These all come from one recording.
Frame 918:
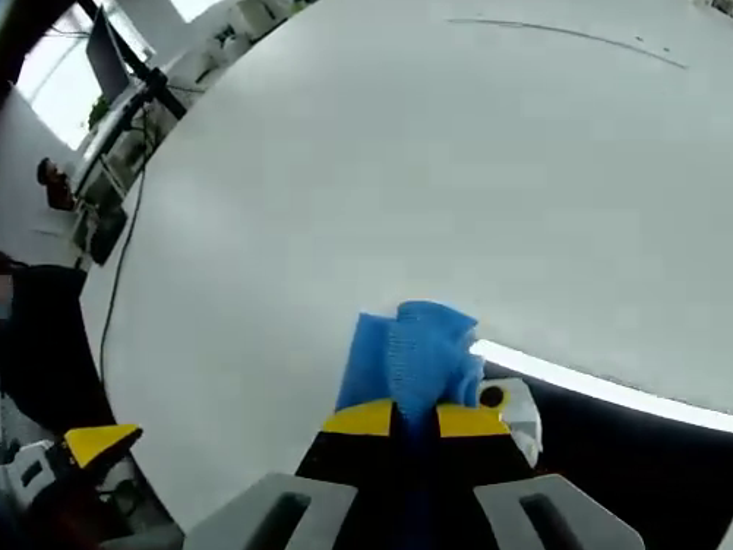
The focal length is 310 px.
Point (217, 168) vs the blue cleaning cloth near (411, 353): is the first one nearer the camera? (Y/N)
N

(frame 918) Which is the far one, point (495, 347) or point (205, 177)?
Point (205, 177).

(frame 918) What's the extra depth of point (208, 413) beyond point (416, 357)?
That's about 6.9 centimetres.

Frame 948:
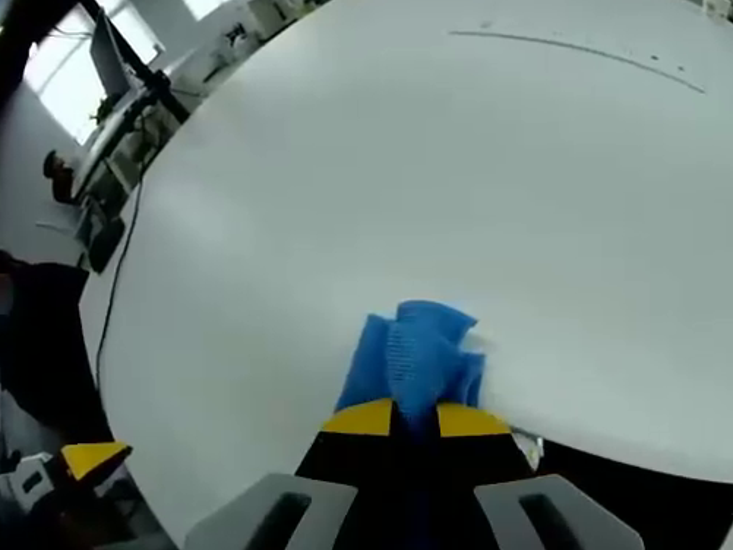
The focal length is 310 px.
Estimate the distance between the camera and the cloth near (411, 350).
The depth is 11.1 centimetres.

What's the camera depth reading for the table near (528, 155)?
That's 16.8 centimetres.

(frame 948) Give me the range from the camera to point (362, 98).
Depth: 25.8 centimetres.

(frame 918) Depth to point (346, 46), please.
Around 32.4 centimetres.

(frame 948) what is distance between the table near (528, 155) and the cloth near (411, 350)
About 14.7 centimetres.

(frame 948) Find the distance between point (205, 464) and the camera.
Estimated at 16.5 centimetres.

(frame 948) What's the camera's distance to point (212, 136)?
The camera is 36.1 centimetres from point (212, 136).

